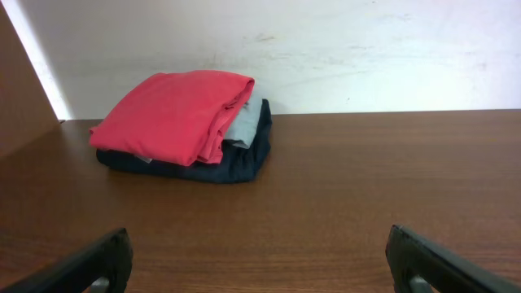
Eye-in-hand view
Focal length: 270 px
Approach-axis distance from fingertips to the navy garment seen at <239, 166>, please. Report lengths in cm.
The navy garment seen at <239, 166>: 27.3 cm.
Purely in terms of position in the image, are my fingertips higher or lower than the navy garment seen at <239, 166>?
In the image, the fingertips appear lower than the navy garment seen at <239, 166>.
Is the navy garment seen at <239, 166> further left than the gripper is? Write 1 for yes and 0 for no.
1
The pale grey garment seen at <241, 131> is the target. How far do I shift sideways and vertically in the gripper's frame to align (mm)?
Shift 32 mm to the left and 89 mm down.
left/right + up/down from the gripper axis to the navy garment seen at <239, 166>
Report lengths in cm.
The in-plane displacement from the gripper axis to the navy garment seen at <239, 166> amounts to 3.3 cm to the left and 12.8 cm down.
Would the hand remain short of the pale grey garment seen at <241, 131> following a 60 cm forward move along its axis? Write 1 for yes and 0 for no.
0
